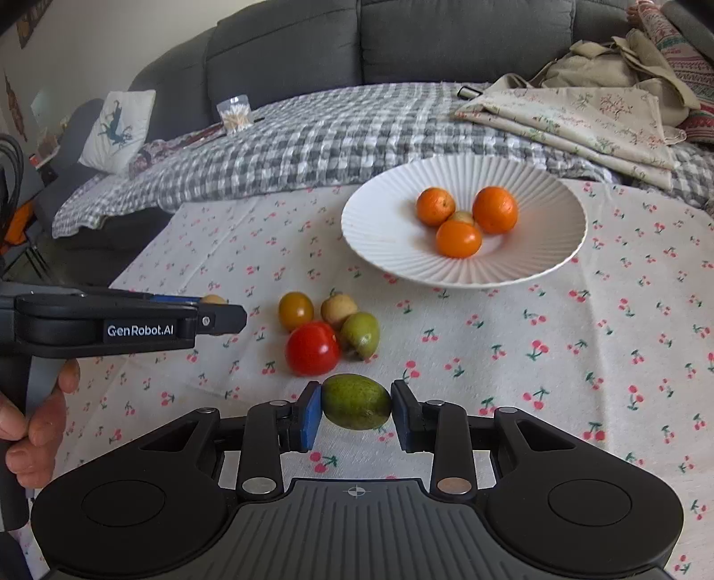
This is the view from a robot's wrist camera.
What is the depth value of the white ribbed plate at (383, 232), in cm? 29.1
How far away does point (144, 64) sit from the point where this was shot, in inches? 40.0
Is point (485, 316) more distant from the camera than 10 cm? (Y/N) Y
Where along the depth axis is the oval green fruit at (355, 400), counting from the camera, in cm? 12.6
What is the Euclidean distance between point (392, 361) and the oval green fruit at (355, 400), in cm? 10.1
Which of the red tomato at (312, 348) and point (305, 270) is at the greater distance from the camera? point (305, 270)
